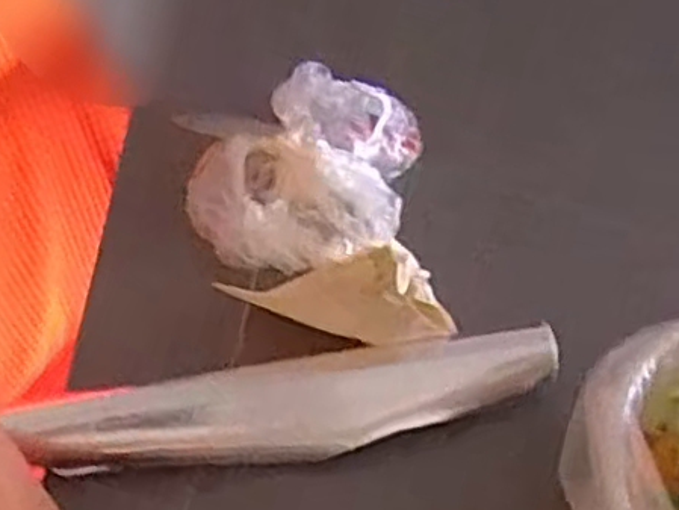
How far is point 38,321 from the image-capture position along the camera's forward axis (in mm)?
816

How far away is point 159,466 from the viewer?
53.1 cm

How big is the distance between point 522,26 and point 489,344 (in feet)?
1.436

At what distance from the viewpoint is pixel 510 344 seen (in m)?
0.554

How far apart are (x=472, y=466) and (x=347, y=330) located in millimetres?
121

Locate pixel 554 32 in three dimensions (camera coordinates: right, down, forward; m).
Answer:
(0.195, -0.202, 0.884)

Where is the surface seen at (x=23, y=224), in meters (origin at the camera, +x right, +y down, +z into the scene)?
(-0.242, -0.023, 0.748)

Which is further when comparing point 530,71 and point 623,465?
point 530,71

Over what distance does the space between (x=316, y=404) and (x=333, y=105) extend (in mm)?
207

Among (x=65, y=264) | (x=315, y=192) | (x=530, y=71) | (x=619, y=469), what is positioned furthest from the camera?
(x=530, y=71)

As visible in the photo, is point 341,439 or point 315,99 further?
point 315,99

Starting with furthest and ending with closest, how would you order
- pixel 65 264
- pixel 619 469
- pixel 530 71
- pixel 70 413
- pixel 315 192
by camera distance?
1. pixel 530 71
2. pixel 65 264
3. pixel 315 192
4. pixel 70 413
5. pixel 619 469

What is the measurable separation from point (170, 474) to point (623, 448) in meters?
0.245

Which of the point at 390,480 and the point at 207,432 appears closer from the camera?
the point at 207,432

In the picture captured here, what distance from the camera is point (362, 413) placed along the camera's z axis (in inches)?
21.22

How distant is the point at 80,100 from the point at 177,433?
0.275m

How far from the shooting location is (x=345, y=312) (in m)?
0.545

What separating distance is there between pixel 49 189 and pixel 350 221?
0.917 feet

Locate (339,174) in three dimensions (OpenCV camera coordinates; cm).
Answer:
(0.0, -4.7, 57.7)

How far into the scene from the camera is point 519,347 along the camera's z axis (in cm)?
55.3

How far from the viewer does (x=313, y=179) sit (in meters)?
0.585

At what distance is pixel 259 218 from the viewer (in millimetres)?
589

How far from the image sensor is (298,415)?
53.3 cm
